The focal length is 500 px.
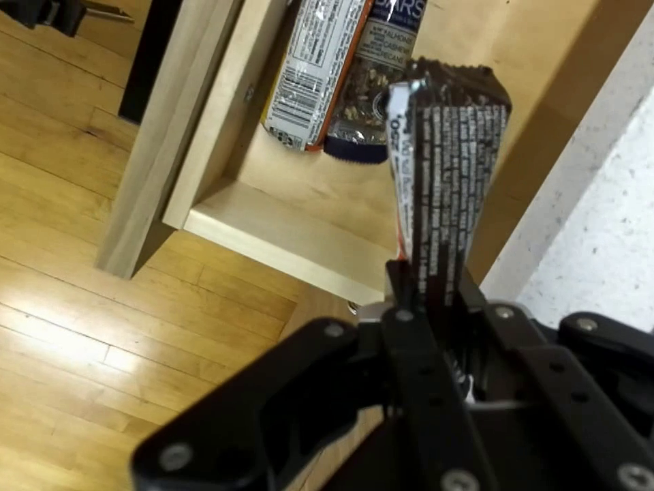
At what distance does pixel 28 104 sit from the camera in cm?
102.1

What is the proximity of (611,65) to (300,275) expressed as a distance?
25.0 cm

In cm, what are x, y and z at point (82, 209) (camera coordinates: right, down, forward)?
(-53.3, -8.0, 109.5)

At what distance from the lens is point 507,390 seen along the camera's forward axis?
0.110 m

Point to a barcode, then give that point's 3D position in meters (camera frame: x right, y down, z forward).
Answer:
[304,88], at (-0.014, -0.098, 0.310)

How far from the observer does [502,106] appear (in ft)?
0.393

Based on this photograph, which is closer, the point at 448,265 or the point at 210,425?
the point at 210,425

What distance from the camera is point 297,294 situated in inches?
46.02

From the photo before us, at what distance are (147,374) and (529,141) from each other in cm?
113.9

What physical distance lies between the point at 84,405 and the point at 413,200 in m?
1.371

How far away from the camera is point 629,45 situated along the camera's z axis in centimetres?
21.3

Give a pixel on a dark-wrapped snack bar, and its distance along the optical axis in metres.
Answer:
[453,157], 0.124 metres

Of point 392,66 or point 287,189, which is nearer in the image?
point 392,66

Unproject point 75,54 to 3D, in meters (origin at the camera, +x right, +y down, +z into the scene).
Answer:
(-0.497, -0.378, 0.988)

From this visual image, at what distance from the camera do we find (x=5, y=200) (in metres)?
1.088

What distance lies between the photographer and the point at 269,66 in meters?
0.326

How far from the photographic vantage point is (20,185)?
42.41 inches

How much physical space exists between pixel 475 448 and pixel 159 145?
211 mm
